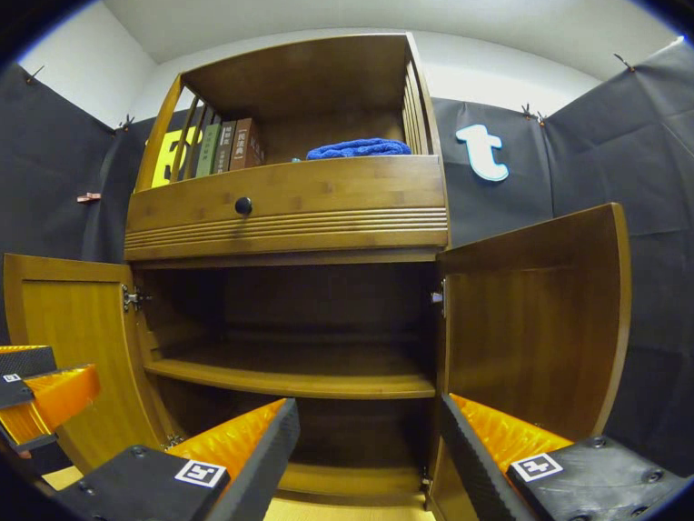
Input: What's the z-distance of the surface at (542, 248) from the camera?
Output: 16.4 cm
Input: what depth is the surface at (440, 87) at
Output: 105.2 cm
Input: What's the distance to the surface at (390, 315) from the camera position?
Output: 73.9 cm
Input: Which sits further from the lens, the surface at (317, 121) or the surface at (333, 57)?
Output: The surface at (317, 121)
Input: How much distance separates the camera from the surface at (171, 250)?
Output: 41.2 cm
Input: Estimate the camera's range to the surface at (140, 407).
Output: 38.8 cm
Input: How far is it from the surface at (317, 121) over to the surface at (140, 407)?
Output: 95.4 cm
